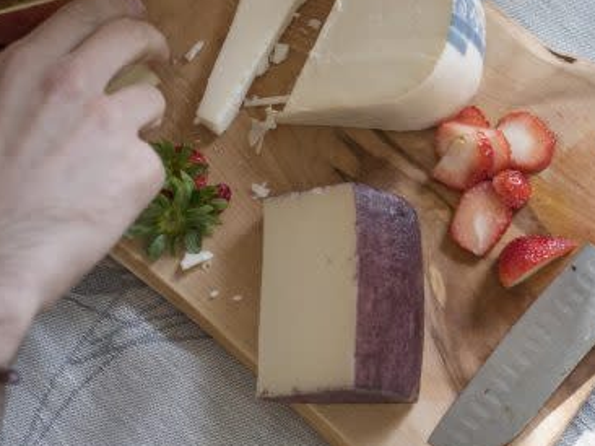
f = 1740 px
Input: Can you tell how far the knife at (590,306) is from the camera?
Output: 1037 mm
Input: What's the distance to the sliced cheese piece at (340,298) from the camera position?
Output: 1012 mm
Input: Find the distance between the sliced cheese piece at (340,298) and the knife at (590,306).
Output: 148 mm
Input: Find the distance between the point at (504,415) and the camera.
Output: 1028 mm
Input: Find the distance between the point at (564,277) and the camera.
Output: 1039 mm
